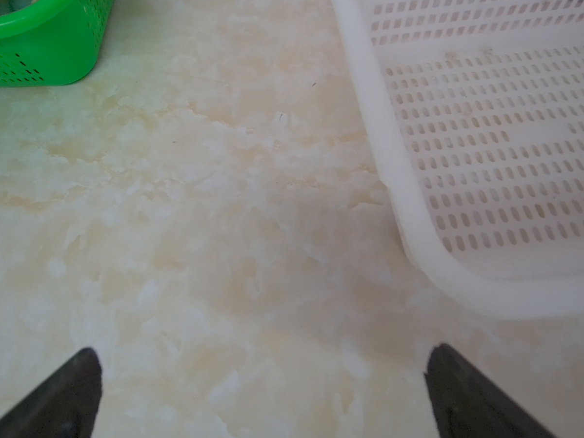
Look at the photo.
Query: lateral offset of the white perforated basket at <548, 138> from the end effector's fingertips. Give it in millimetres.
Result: 242 right
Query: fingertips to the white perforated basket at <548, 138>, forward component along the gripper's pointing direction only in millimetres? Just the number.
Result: 193
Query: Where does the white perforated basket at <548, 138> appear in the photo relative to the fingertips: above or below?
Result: above
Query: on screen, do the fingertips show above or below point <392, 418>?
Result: above
